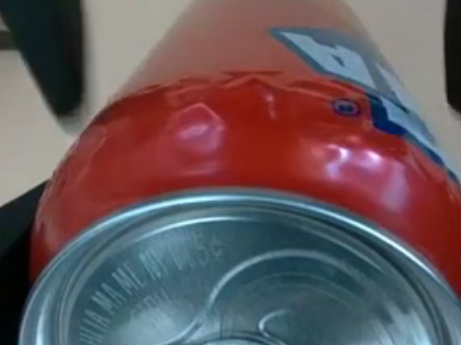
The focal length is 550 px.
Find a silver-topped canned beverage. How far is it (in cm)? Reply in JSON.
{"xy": [232, 296], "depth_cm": 7.1}
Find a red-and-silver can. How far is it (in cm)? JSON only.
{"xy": [259, 247], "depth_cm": 6.8}
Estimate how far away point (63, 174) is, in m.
0.078
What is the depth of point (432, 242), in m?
0.069
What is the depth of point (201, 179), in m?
0.069
